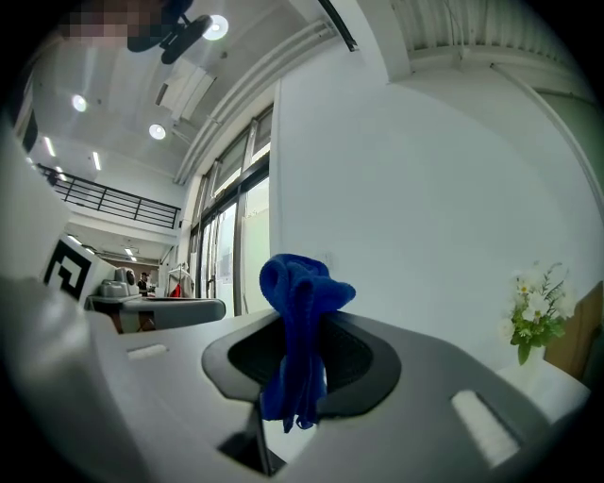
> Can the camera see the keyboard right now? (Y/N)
N
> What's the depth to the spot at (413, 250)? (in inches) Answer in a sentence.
The camera is 19.0 in from the spot at (413, 250).
